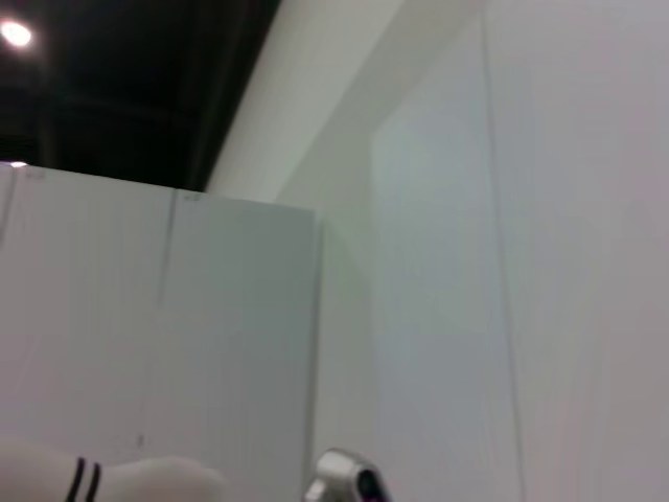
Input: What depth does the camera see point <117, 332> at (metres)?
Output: About 1.35 m.
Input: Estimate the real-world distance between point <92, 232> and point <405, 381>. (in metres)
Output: roughly 0.85 m
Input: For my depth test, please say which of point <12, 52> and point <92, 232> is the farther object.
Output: Farther: point <12, 52>
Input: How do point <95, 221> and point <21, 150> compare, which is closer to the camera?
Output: Point <95, 221> is the nearer one.
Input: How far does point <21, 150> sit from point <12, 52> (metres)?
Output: Just about 0.58 m.
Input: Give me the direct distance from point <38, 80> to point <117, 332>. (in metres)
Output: About 3.13 m apart.
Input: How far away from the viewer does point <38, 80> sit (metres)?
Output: Maybe 3.89 m.
